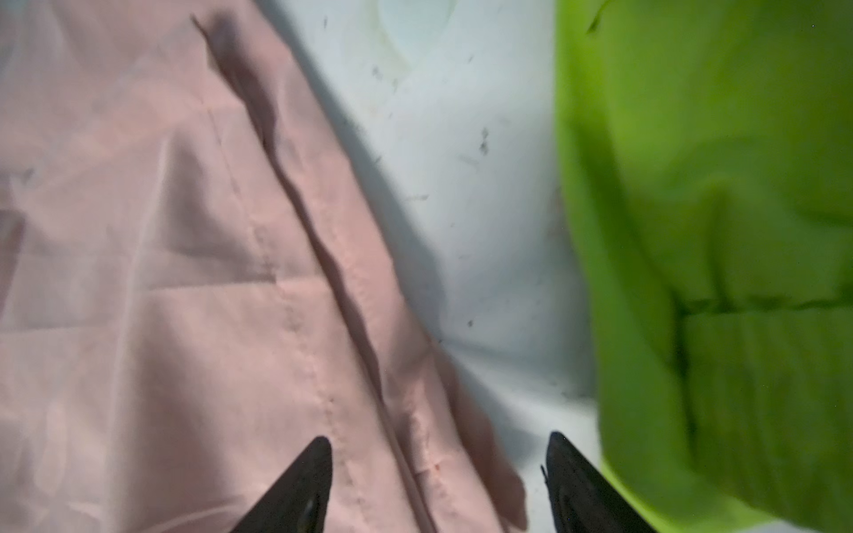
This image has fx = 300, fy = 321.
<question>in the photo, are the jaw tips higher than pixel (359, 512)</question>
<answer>yes</answer>
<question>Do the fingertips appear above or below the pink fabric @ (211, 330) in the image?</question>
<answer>below</answer>
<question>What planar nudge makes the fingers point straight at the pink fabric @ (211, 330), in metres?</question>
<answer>0.092 metres left and 0.011 metres up</answer>
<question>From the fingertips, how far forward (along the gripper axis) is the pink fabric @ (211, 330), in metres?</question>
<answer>approx. 0.043 metres</answer>
